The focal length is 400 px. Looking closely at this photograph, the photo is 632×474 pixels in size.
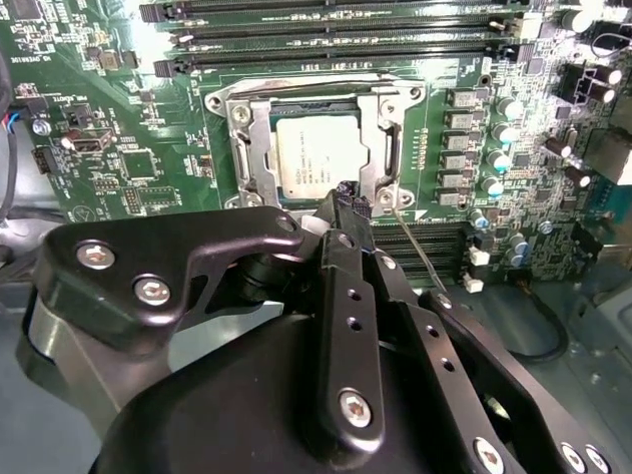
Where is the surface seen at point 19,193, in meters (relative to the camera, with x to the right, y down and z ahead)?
(-0.173, -0.025, 0.228)

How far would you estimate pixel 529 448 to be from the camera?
0.268 feet

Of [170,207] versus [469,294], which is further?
[469,294]

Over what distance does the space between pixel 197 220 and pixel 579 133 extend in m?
0.196

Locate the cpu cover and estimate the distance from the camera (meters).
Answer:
[257,137], 0.189 meters

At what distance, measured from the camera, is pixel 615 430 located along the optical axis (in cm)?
17.1

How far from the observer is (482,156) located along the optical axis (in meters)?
0.203

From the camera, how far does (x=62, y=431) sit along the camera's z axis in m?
0.181

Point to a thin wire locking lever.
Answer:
(421,253)

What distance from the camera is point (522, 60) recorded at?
0.161 meters

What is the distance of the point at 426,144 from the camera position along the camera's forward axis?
7.84 inches

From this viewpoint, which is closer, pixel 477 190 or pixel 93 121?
pixel 93 121

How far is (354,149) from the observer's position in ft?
0.634

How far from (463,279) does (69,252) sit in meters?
0.210

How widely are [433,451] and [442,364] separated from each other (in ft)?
0.061

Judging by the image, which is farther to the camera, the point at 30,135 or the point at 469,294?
the point at 469,294

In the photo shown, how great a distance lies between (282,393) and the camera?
69mm

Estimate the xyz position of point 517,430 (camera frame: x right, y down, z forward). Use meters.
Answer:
(0.045, 0.043, 0.088)

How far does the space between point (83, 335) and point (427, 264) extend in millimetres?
196
